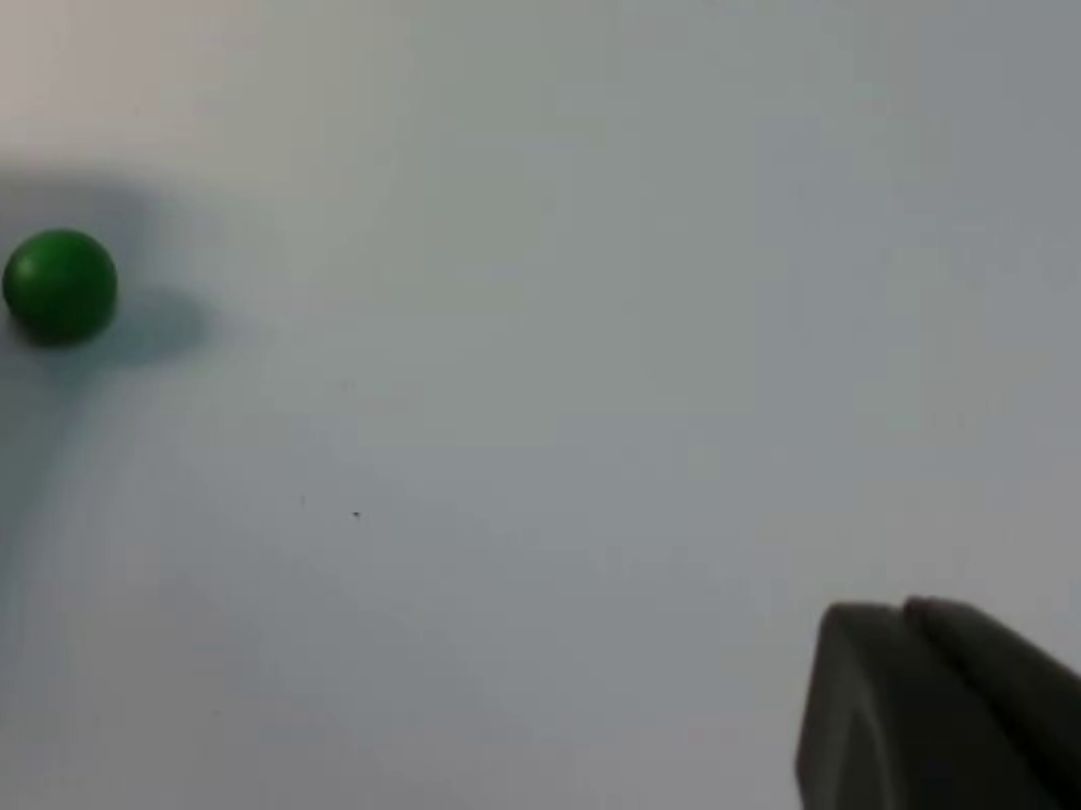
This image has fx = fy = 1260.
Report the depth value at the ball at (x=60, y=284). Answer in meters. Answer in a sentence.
The distance from the camera to the ball at (x=60, y=284) is 0.480 m.

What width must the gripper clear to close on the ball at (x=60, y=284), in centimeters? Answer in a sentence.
Edge to edge, the ball at (x=60, y=284) spans 4.2 cm.

